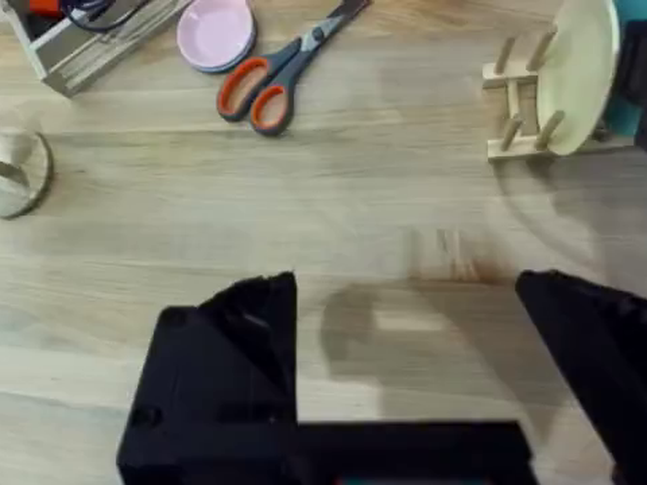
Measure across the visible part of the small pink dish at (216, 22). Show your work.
Real size ≈ 7.9 cm
Edge pixels: (178, 36), (254, 36)
Apparent size = 254 − 178 = 76 px
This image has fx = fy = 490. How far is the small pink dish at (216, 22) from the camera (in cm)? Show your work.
Distance = focal length × real size ÷ apparent size = 490 × 7.9 ÷ 76 = 50.9 cm
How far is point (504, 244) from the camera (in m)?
0.407
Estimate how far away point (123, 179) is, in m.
0.501
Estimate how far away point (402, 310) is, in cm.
41.8
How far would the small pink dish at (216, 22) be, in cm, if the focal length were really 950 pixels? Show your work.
Distance = focal length × real size ÷ apparent size = 950 × 7.9 ÷ 76 = 98.8 cm
